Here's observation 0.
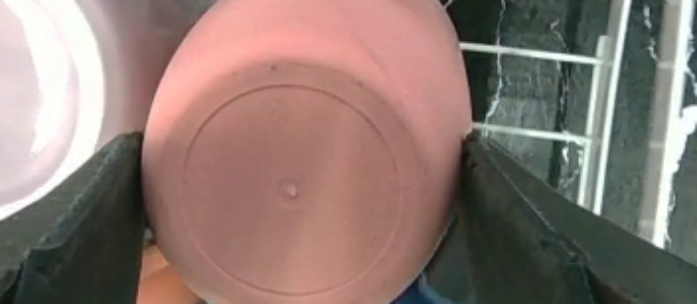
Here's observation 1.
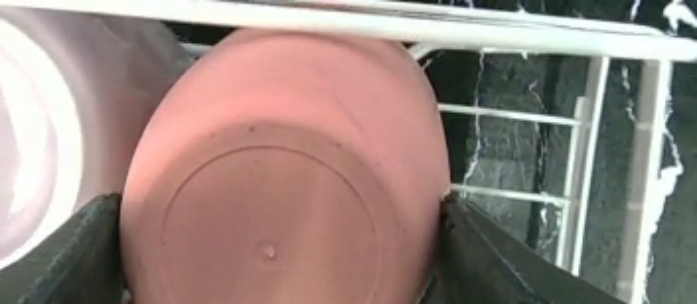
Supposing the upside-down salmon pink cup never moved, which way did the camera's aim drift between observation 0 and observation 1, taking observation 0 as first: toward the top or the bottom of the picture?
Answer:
the top
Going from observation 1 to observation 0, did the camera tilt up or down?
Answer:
down
